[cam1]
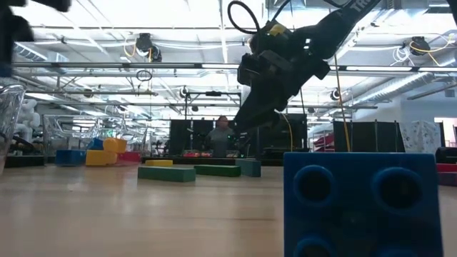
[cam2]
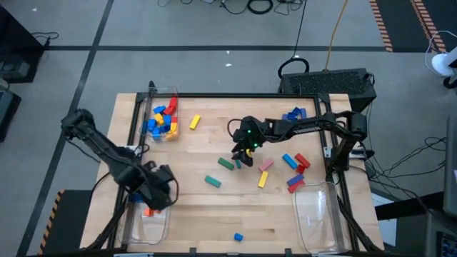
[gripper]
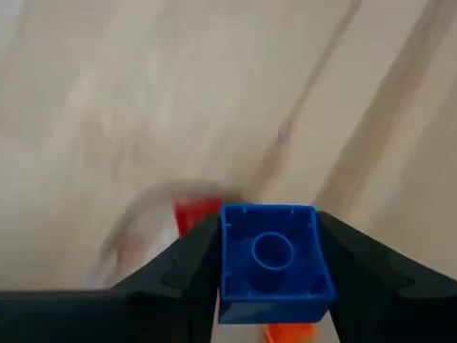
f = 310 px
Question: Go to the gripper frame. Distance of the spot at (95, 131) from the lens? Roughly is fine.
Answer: 22 cm.

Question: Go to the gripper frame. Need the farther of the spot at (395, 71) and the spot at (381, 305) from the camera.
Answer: The spot at (395, 71).

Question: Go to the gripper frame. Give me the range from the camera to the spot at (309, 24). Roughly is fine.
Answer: 22 cm.

